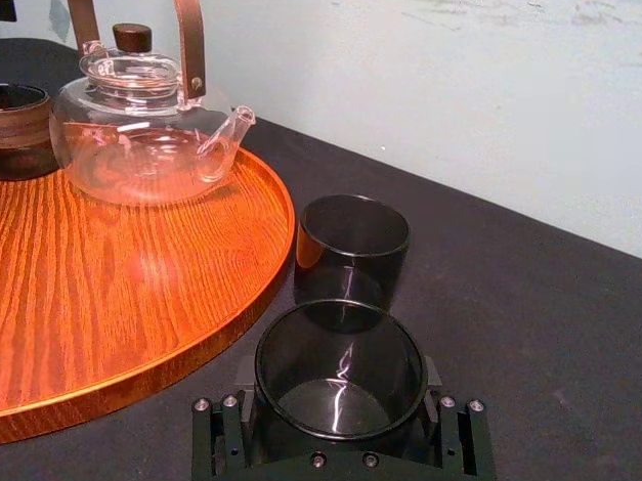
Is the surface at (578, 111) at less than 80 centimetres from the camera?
yes
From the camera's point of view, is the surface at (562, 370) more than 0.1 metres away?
yes
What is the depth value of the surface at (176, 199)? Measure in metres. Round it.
About 0.31 metres.
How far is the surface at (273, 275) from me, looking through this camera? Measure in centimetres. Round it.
It's 25 centimetres away.
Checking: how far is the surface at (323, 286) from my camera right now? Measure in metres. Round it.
That's 0.23 metres.
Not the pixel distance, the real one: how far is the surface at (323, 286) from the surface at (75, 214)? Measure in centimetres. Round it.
They're about 21 centimetres apart.
